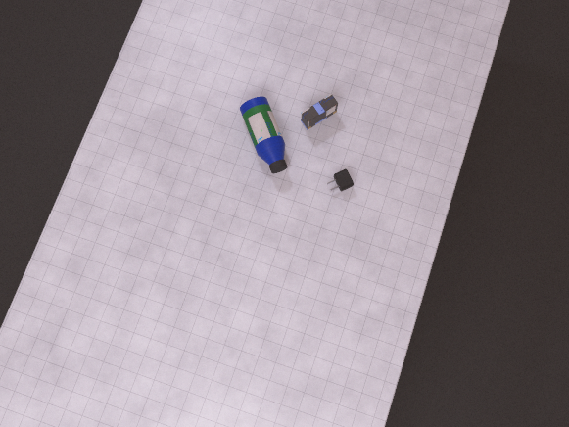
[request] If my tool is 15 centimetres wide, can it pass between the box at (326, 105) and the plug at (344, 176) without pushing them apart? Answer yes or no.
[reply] no
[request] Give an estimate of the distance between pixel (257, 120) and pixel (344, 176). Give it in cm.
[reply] 18
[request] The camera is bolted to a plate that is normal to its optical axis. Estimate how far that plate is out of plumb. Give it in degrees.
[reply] 78
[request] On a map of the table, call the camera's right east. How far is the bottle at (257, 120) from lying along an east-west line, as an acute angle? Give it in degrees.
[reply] 69
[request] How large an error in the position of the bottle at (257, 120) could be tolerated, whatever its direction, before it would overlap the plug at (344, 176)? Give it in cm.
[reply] 7
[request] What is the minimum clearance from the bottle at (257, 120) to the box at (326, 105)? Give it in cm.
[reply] 4
